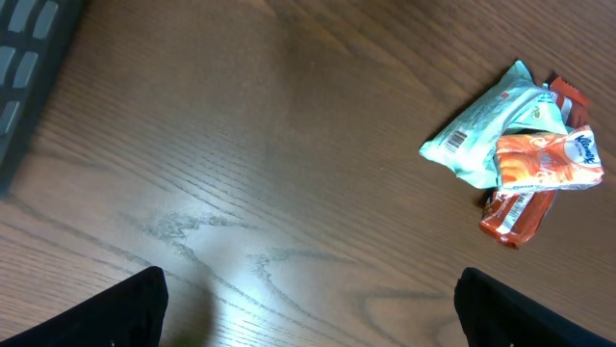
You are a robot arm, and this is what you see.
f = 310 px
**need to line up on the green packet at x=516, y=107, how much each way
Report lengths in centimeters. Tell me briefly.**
I'd say 17.5 centimeters right and 0.7 centimeters up.

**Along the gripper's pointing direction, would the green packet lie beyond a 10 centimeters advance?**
Yes.

